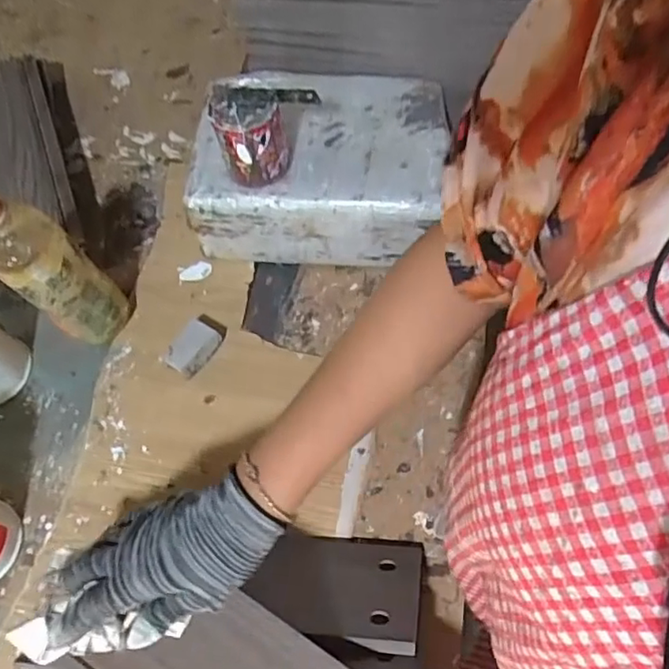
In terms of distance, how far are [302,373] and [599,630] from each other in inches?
18.47

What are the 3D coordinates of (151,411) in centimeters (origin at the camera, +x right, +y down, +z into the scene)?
(-19.4, 8.6, 64.1)

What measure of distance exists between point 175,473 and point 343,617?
248 mm

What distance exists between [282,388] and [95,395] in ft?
0.679

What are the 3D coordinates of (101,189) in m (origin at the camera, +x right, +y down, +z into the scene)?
(-0.300, -0.180, 0.825)

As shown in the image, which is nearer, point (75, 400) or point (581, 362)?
point (581, 362)

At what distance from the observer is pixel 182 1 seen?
106.3cm

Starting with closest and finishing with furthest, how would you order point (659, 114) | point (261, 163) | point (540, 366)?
point (659, 114) < point (540, 366) < point (261, 163)

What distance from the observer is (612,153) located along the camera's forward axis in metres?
0.219

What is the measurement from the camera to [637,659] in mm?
193

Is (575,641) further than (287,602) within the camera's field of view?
No

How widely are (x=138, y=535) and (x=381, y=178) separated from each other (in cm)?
42.5

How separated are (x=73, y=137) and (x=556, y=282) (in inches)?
31.45

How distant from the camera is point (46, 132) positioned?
2.607ft

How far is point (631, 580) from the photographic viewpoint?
0.616 feet

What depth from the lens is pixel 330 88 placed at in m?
0.723

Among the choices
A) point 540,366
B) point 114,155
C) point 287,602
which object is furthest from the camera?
point 114,155

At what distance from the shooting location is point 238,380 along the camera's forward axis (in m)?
0.652

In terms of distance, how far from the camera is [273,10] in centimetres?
70.9

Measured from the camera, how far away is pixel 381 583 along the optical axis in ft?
1.535

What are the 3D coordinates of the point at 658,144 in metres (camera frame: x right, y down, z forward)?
(0.111, -0.063, 0.208)

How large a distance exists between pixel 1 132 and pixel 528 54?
692 mm

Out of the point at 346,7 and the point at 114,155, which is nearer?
the point at 346,7
